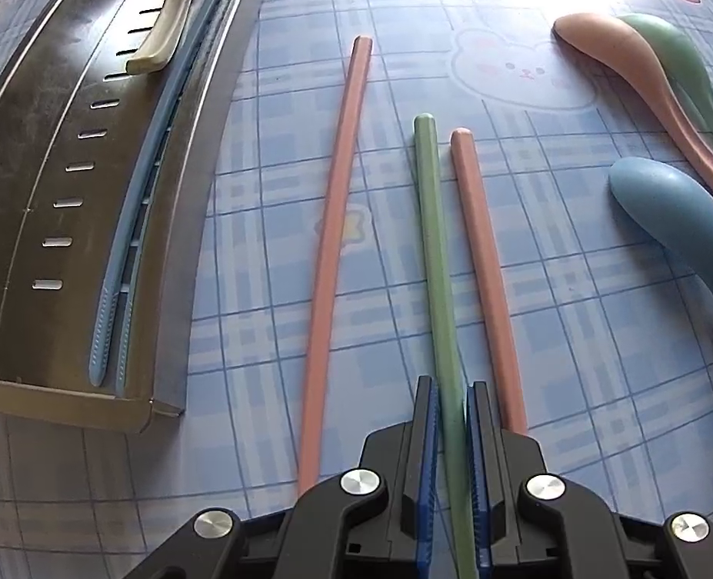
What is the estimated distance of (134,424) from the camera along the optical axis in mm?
88

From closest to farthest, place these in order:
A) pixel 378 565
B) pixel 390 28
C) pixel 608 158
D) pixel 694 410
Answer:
pixel 378 565 < pixel 694 410 < pixel 608 158 < pixel 390 28

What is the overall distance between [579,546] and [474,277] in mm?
96

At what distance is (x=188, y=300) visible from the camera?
0.436ft

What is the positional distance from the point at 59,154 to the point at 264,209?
0.099m

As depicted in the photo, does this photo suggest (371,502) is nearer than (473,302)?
Yes

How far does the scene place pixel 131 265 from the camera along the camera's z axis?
0.144 metres

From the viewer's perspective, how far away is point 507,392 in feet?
0.421

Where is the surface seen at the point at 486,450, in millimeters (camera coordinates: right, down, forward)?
(25, 32, 87)

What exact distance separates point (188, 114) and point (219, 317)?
0.193ft

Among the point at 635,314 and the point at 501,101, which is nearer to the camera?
the point at 635,314

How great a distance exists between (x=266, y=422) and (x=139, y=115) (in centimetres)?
12.8

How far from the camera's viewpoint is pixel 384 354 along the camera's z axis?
135 millimetres

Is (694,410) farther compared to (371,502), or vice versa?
(694,410)

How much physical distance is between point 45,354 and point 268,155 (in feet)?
0.341

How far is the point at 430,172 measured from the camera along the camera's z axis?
152 mm

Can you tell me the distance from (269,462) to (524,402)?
7.4 cm

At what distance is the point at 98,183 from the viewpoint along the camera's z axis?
0.156 m

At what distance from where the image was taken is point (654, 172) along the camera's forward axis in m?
0.141

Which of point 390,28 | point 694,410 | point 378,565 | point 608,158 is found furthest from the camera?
point 390,28

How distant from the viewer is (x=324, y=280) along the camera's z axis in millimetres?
140

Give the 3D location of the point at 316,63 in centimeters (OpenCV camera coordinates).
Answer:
(-1.9, -9.1, 17.7)

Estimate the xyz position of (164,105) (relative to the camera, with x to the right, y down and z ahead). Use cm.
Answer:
(-7.7, -6.9, 16.5)
